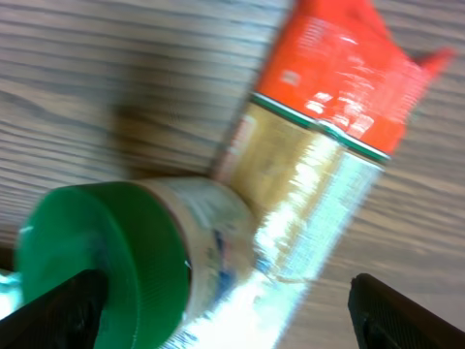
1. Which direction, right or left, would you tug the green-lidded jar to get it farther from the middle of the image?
left
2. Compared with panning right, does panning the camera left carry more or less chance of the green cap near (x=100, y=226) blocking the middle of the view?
more
